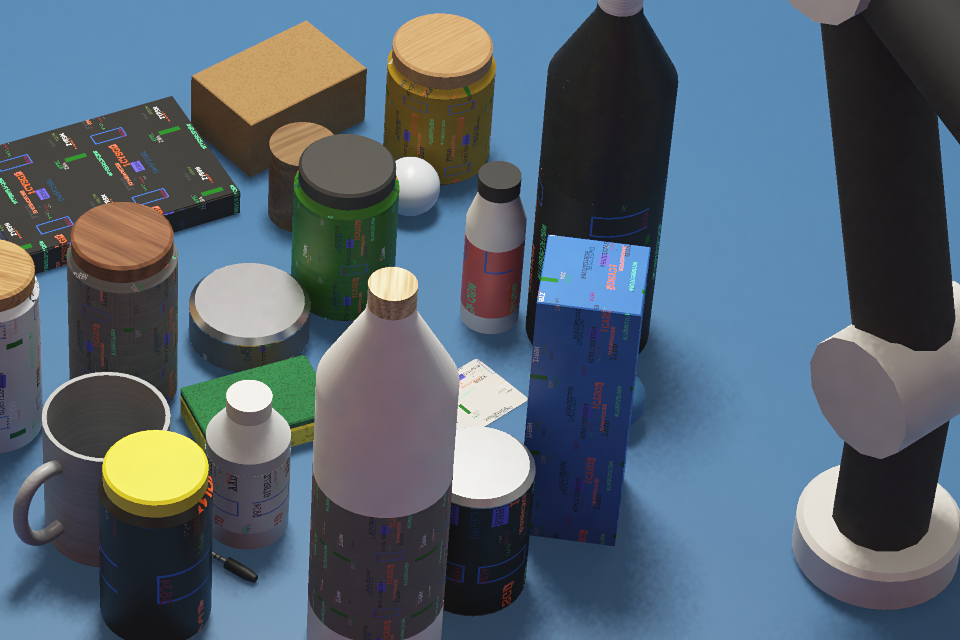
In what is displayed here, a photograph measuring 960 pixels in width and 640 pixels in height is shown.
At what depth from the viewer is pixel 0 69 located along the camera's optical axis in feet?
9.60

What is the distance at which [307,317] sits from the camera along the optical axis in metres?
2.70

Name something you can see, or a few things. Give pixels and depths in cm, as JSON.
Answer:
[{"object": "bottle", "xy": [249, 468], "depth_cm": 252.3}, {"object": "box", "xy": [583, 385], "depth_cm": 249.8}]

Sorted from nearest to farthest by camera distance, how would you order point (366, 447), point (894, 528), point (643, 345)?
point (366, 447) < point (894, 528) < point (643, 345)

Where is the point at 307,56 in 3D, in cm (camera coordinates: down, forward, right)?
(-19.6, 287.6, -12.8)

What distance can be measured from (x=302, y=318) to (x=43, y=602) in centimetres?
29.6

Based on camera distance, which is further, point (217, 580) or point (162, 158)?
point (162, 158)

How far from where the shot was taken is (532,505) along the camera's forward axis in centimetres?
251.2

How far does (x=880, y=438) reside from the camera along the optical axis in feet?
8.08

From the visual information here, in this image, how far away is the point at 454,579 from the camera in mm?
2516

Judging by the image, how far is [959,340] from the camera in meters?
2.46

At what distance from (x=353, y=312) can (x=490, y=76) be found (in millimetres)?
213

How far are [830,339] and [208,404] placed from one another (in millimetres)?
448

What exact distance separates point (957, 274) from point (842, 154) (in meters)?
0.45

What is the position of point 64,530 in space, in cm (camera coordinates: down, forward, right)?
(13.9, 254.5, -27.4)

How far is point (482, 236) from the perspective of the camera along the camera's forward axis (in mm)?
2682

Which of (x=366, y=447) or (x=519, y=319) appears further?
(x=519, y=319)

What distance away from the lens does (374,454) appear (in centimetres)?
235.1
